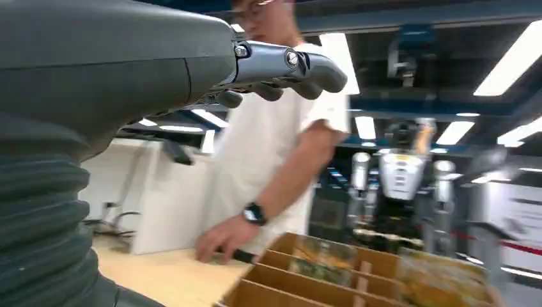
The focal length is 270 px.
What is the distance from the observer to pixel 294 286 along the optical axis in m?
0.245

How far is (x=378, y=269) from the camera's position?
0.263m

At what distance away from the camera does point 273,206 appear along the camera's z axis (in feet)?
2.298

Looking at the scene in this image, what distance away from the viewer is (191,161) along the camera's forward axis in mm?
679

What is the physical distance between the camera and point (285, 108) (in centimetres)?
77.6

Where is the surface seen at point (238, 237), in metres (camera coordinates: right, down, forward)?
(-0.091, 0.199, 0.661)

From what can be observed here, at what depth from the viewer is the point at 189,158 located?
2.183ft

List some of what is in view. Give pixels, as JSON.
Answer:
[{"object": "box", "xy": [358, 275]}]

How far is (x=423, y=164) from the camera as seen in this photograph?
2284 mm

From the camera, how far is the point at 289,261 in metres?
0.274

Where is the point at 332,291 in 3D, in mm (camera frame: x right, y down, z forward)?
(48, 114, 229)
